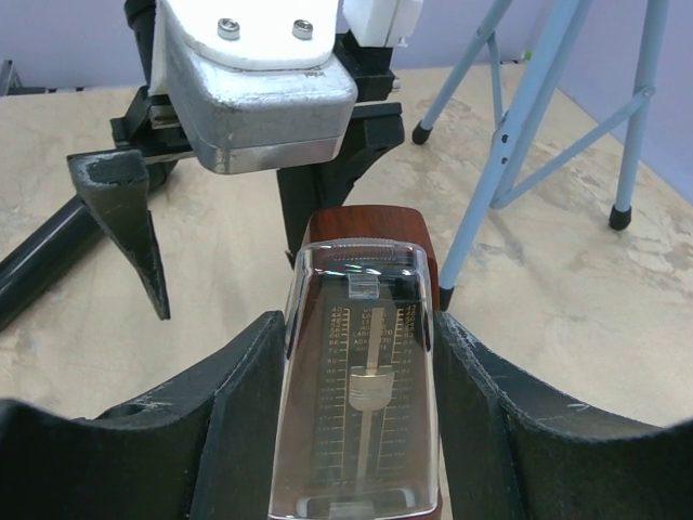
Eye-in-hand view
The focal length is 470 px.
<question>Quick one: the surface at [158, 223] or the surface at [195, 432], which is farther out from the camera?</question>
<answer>The surface at [158, 223].</answer>
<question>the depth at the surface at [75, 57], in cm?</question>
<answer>58.7 cm.</answer>
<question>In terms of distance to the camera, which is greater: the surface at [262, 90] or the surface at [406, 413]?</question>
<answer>The surface at [406, 413].</answer>
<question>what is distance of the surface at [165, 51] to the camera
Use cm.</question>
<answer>13.9 cm.</answer>
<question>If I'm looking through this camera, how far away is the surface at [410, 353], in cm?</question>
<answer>13.4 cm.</answer>
